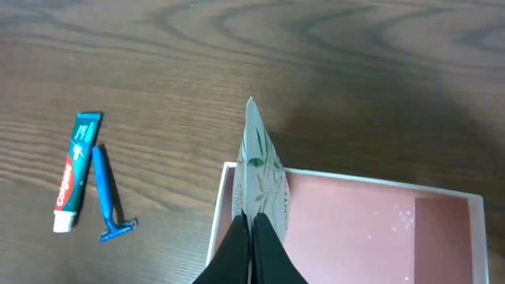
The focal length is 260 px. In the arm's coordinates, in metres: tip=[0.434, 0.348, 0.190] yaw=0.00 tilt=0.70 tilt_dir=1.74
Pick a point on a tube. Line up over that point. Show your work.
Tube: pixel (88, 119)
Where the gripper would land: (275, 218)
Gap right in the image: about -0.235 m
Gap up in the image: about 0.118 m
Image right, in the arm's axes = (cos(yaw), sin(yaw)) = (cos(0.00), sin(0.00)) = (1.000, 0.000)
Image up, in the arm's axes = (-sin(yaw), cos(yaw)) = (0.000, 1.000)
Move = gap right * image right + gap up * image up = -0.235 * (1.000, 0.000) + 0.118 * (0.000, 1.000) = (-0.235, 0.118) m
Goal = tip + move = (0.434, 0.348) + (-0.235, 0.118) = (0.199, 0.466) m
Distance to move = sqrt((-0.235)^2 + 0.118^2) = 0.263 m
Already lined up (within 0.02 m)? 0.263 >= 0.02, so no
